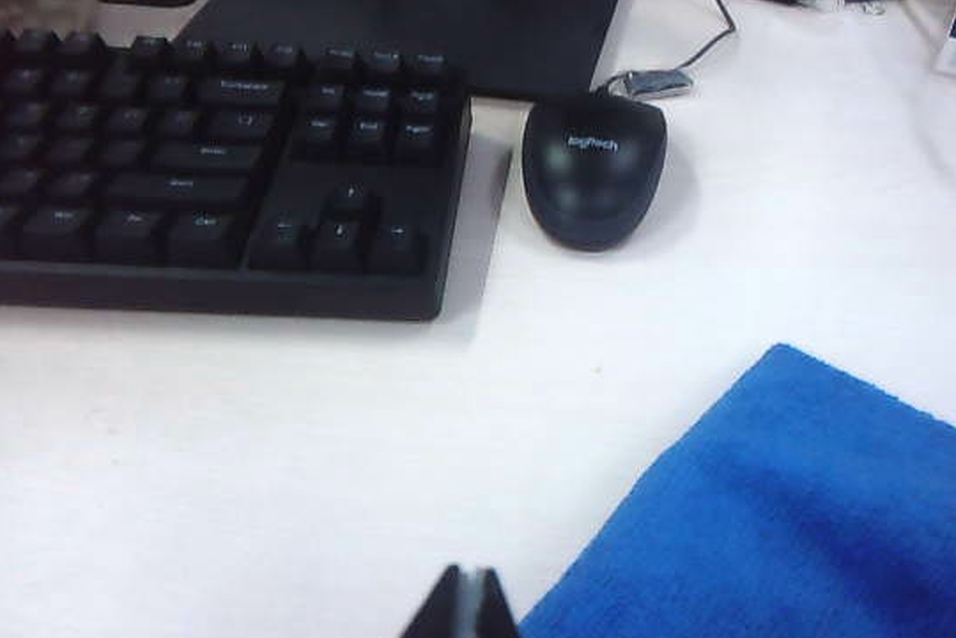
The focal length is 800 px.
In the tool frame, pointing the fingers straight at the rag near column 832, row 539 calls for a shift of 8 cm right and 8 cm down.
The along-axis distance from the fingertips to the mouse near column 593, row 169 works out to 23 cm.
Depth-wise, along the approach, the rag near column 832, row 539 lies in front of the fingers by 8 cm.
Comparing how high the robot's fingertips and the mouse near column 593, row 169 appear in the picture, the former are lower.
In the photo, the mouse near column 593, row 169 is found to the right of the gripper.
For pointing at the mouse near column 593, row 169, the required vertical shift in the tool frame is down.
